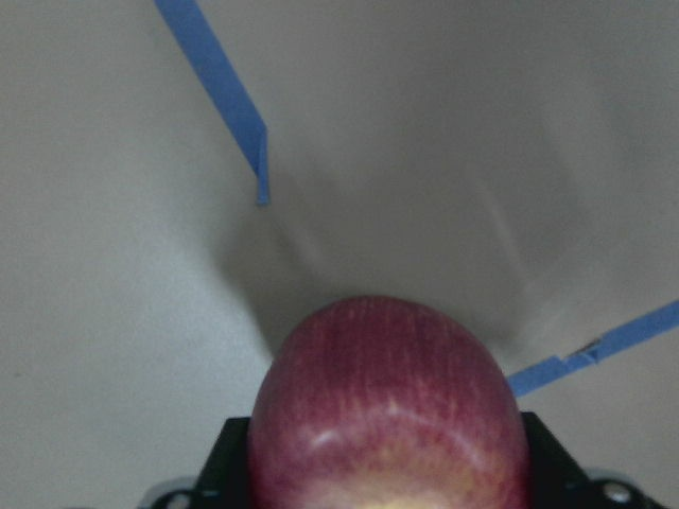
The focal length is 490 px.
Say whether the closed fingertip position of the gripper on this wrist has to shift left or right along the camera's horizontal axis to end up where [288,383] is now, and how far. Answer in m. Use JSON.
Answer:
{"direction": "left", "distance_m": 0.026}

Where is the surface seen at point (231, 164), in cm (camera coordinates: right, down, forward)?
(-3.2, -2.7, 14.6)

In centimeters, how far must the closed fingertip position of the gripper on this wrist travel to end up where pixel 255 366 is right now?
4.7

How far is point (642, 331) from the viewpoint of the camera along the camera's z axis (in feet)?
0.545

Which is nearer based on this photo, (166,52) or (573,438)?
(166,52)

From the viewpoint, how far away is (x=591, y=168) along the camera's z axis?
0.147 m

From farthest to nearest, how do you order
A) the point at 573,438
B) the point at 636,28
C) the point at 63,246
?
the point at 573,438 → the point at 63,246 → the point at 636,28

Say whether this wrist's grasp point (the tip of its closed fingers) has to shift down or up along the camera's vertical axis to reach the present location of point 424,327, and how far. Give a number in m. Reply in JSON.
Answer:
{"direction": "up", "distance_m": 0.037}

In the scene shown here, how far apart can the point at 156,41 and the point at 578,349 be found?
0.535ft

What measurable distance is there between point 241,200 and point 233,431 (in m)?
0.067

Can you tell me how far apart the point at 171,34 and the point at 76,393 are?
12.5 centimetres

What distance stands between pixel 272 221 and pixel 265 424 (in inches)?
2.35

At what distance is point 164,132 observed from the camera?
0.468 ft

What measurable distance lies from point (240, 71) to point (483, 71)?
0.068 metres

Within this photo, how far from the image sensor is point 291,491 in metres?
0.119

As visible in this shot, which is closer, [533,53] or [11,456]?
[533,53]

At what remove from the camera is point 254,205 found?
15.0 centimetres

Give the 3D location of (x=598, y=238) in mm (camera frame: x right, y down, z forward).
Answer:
(81, -5, 155)

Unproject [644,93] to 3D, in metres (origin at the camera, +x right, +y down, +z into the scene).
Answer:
(0.086, -0.046, 0.140)

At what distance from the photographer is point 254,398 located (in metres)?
0.175

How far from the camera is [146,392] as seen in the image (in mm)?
173

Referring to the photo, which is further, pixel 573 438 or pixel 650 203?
pixel 573 438

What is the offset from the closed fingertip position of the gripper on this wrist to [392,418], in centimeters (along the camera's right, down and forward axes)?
(0.0, -1.9, -4.4)

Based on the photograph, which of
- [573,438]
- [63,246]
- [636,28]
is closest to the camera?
[636,28]

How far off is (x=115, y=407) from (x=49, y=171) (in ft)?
0.278

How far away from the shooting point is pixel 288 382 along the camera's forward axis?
13.1 cm

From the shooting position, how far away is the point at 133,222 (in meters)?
0.152
